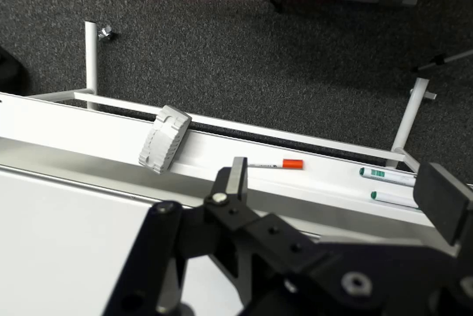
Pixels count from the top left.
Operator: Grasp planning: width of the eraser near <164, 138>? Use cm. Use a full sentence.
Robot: A grasp on the eraser near <164, 138> requires a jaw opening of about 6.0cm.
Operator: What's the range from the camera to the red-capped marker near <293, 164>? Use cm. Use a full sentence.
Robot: The distance between the lens and the red-capped marker near <293, 164> is 63.4cm.
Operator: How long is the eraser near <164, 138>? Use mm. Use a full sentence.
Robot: Taking its longest dimension, the eraser near <164, 138> measures about 128mm.
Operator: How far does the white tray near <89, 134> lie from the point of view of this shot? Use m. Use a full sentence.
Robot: The distance between the lens and the white tray near <89, 134> is 0.699m.
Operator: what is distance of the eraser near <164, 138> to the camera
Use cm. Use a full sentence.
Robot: The camera sees the eraser near <164, 138> at a depth of 58.2cm.
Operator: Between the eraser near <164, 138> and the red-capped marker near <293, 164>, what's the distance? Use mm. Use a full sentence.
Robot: The red-capped marker near <293, 164> lies at a distance from the eraser near <164, 138> of about 251mm.
